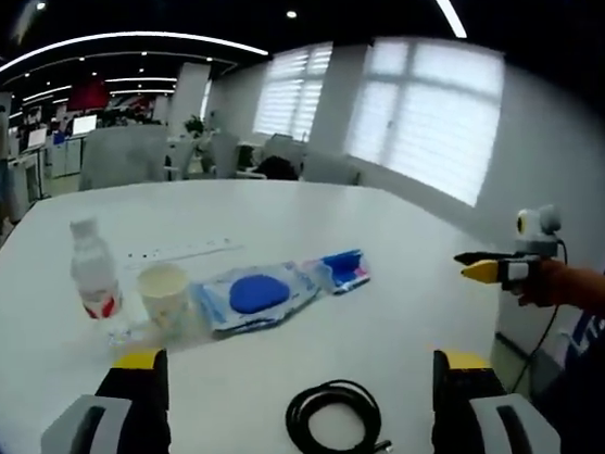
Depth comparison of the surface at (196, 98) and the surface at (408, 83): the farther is the surface at (196, 98).
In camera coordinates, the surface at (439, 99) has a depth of one hundred ninety-four centimetres.
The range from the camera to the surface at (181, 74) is four hundred three centimetres.
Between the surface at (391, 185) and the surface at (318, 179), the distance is ninety-seven centimetres.
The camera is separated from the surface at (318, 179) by two hundred twenty-three centimetres.
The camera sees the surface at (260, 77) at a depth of four hundred fifty-two centimetres.
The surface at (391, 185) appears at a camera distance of two hundred fifty-eight centimetres.
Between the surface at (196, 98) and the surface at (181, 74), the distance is seventy-eight centimetres.
